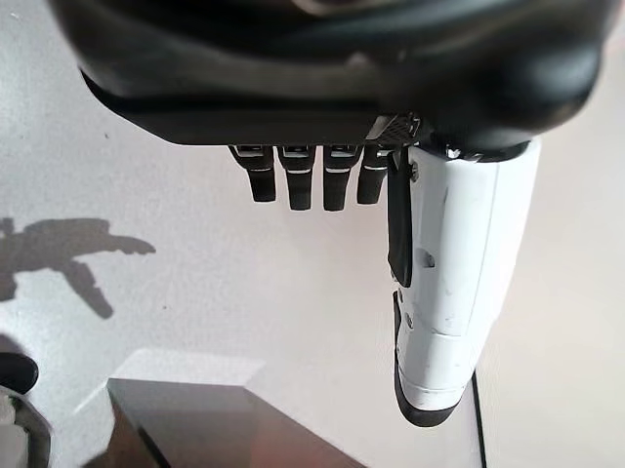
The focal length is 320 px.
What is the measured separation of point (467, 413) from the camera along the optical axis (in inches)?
56.90

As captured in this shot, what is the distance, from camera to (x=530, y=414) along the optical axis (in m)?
1.359

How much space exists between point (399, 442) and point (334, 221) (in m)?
0.736

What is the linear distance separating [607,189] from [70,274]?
1788mm

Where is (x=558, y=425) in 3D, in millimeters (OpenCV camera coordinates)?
(981, 806, 1300)

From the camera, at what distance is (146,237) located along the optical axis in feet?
1.877

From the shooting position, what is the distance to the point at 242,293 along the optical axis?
70.1cm

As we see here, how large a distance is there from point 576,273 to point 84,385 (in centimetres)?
166.5

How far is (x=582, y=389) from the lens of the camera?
127.2 cm

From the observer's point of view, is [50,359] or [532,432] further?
[532,432]

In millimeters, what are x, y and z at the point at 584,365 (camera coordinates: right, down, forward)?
(1072, 548, 1280)

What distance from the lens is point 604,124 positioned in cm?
134.7

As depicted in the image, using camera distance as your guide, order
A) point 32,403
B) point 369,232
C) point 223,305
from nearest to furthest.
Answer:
point 32,403
point 223,305
point 369,232

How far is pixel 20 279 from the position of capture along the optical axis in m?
0.439

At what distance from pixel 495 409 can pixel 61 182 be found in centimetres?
175.7

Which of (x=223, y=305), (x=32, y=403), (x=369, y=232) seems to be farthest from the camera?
(x=369, y=232)

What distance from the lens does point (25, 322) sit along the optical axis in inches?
17.10

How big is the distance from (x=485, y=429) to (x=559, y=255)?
33.32 inches

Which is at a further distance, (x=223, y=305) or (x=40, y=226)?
(x=223, y=305)

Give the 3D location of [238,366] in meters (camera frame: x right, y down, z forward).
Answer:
(-0.167, 0.283, 0.659)

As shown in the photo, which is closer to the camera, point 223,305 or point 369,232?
point 223,305

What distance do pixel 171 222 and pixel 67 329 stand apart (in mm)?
231

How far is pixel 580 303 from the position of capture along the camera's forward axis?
4.297 feet
